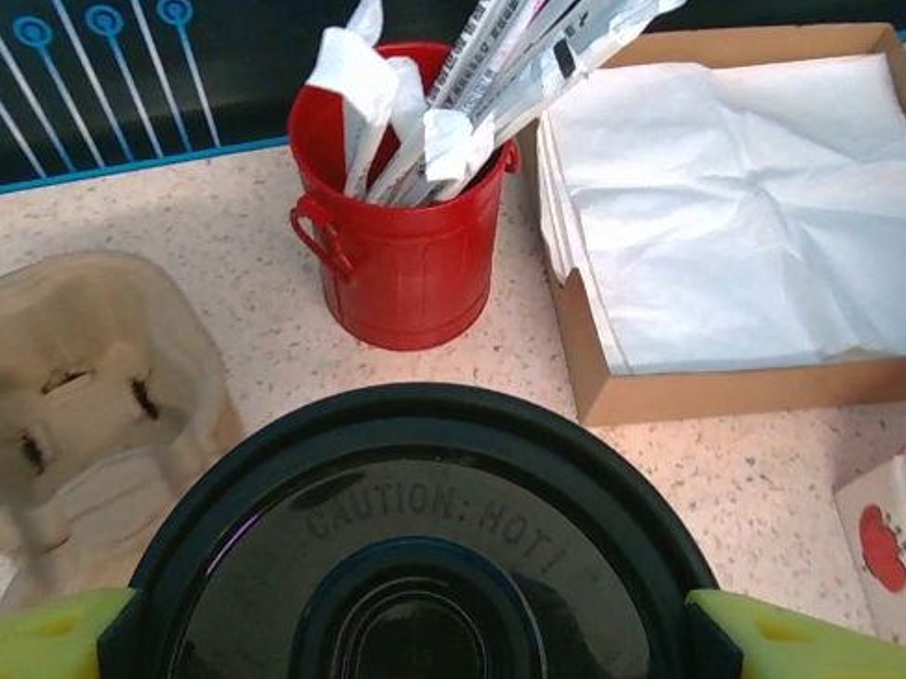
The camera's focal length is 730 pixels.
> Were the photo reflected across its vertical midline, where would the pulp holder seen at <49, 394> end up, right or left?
right
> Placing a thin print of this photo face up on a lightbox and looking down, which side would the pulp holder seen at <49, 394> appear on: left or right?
left
